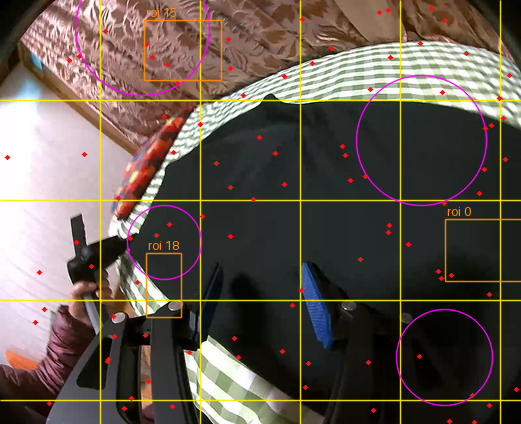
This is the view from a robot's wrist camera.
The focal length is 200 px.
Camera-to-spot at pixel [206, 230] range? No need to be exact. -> 20 cm
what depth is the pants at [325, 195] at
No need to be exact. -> 13 cm
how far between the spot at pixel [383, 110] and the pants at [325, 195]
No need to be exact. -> 10 cm
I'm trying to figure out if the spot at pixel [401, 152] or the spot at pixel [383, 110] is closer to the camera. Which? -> the spot at pixel [401, 152]
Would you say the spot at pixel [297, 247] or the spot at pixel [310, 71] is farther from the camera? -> the spot at pixel [310, 71]
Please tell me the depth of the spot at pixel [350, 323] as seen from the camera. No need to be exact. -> 6 cm
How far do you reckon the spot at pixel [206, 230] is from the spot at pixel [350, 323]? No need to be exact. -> 16 cm
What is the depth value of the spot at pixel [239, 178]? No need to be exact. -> 20 cm
